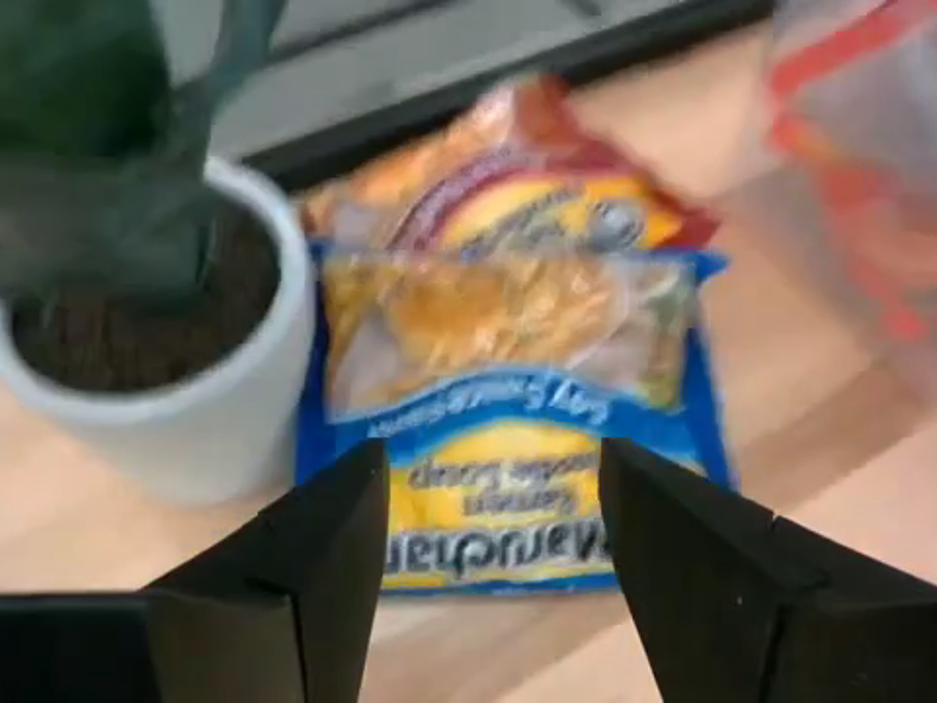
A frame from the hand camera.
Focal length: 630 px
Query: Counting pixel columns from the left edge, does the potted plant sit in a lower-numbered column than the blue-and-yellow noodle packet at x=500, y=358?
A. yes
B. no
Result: A. yes
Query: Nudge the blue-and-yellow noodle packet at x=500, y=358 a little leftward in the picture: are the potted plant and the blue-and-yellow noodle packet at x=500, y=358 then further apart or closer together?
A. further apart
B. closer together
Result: B. closer together
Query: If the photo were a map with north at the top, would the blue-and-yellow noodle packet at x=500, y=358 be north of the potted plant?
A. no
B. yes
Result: A. no
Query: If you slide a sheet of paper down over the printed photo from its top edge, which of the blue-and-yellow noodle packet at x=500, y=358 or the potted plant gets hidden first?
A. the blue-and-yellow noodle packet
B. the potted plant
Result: B. the potted plant
